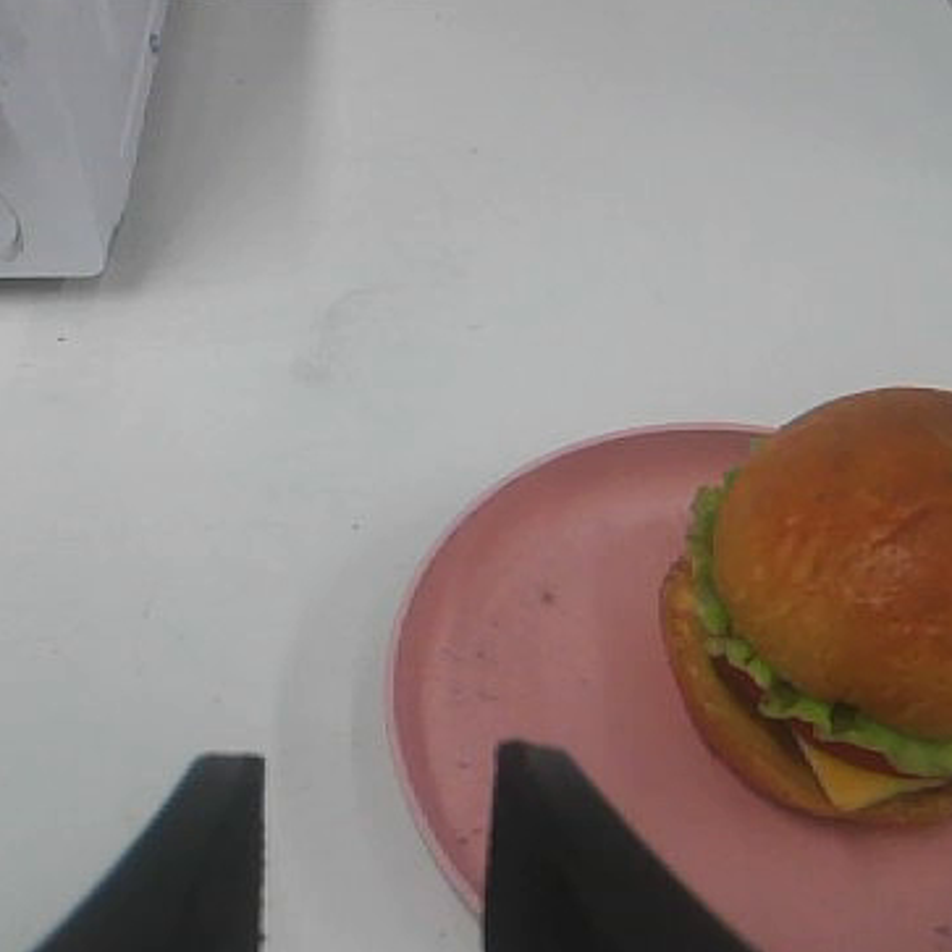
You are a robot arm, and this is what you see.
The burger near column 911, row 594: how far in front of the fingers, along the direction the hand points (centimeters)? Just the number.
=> 18.6
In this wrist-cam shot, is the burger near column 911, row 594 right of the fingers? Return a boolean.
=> true
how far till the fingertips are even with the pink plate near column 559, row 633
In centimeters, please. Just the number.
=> 27.9
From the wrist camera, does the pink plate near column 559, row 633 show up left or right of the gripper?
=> right
